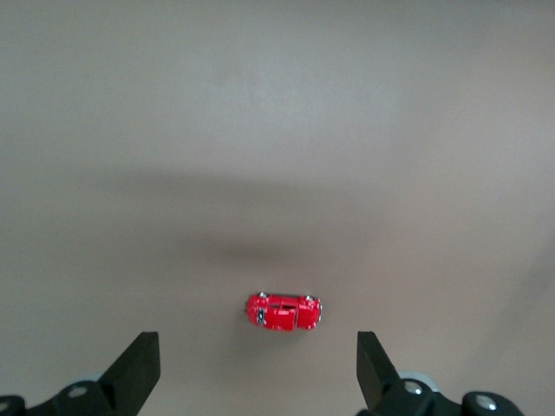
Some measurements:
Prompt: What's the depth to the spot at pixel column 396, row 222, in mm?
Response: 482 mm

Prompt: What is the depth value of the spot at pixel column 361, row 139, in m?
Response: 0.453 m

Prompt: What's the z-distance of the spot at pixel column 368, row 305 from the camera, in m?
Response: 0.507 m

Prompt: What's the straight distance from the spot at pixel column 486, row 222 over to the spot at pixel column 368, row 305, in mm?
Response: 214 mm

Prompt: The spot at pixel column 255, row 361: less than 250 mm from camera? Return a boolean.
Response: False

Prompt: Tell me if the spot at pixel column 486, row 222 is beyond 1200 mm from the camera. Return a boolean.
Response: False

